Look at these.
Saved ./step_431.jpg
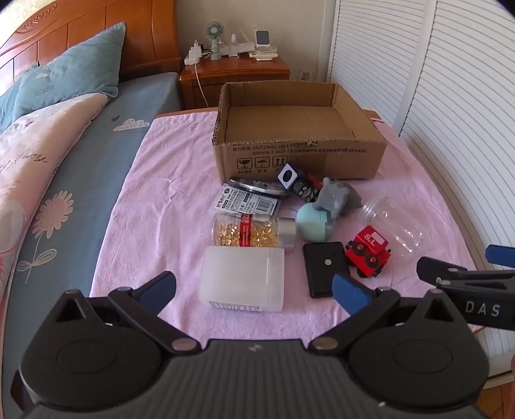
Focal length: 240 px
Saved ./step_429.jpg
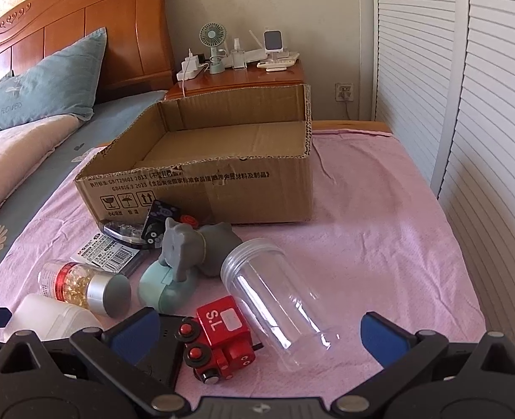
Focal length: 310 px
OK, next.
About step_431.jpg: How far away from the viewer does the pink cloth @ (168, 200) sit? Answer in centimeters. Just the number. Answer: 34.0
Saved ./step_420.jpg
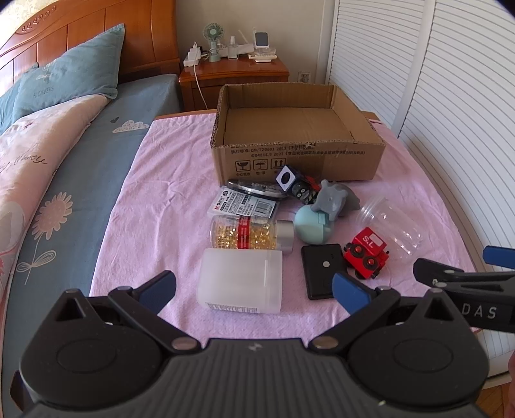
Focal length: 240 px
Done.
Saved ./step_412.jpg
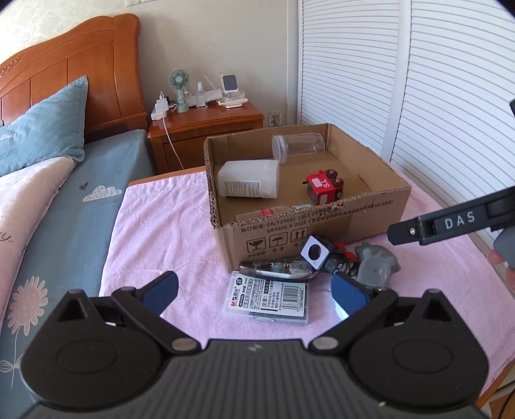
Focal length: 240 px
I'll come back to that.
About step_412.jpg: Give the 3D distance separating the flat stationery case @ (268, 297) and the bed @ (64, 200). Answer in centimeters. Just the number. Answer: 68.6
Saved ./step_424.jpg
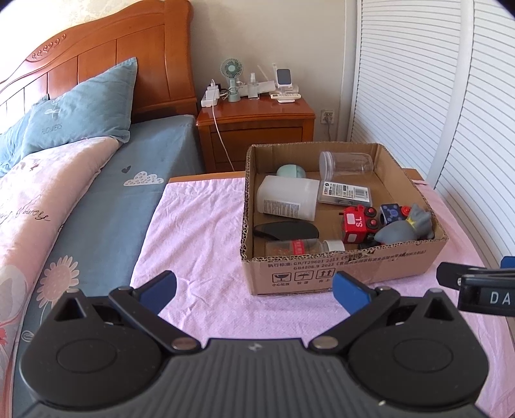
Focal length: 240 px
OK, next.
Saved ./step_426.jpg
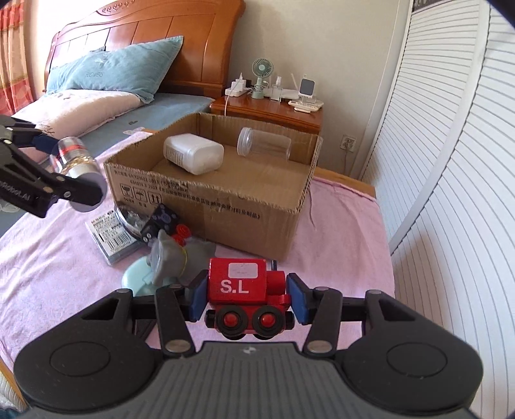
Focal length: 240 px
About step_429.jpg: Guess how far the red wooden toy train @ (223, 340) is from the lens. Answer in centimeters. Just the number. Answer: 19.2
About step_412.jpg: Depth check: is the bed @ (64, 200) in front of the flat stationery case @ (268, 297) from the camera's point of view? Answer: No
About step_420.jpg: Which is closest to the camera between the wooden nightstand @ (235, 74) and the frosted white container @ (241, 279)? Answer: frosted white container
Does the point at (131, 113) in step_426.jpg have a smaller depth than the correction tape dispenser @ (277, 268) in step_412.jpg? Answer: No
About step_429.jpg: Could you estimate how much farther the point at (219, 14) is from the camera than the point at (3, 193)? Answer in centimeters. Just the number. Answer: 52.0
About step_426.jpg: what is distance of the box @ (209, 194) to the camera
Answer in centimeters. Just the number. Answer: 23.6
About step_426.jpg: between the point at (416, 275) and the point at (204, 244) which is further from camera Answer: point at (416, 275)
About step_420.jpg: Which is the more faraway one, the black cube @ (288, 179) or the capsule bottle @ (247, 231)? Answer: black cube
